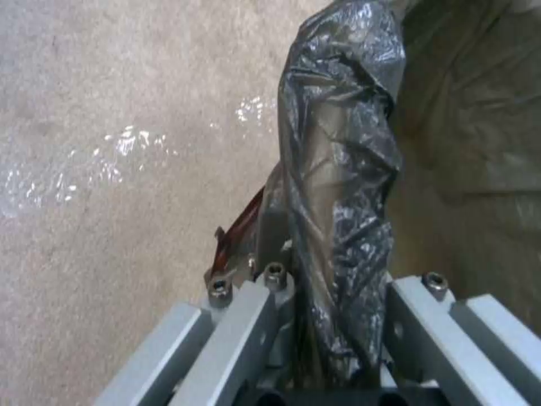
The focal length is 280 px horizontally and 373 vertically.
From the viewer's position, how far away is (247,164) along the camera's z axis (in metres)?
0.367

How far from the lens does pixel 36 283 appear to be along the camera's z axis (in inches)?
11.31

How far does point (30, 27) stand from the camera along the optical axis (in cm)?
29.0

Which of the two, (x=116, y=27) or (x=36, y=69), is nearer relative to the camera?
(x=36, y=69)

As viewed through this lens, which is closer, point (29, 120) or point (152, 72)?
point (29, 120)

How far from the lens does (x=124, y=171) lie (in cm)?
31.5

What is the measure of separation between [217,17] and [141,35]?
0.338ft

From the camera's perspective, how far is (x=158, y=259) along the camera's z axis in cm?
33.9

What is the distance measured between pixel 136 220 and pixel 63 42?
0.164 meters

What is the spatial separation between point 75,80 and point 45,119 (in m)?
0.043

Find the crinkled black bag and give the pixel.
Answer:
[338, 168]

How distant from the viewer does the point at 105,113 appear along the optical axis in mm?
298

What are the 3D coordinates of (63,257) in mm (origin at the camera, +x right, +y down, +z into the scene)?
(-224, 39, 298)

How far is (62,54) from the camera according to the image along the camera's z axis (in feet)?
0.967

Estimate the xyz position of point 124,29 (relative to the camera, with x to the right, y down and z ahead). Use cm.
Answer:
(-17.2, -16.1, 32.4)

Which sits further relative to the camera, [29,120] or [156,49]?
[156,49]

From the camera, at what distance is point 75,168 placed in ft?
0.963

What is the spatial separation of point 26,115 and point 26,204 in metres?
0.070
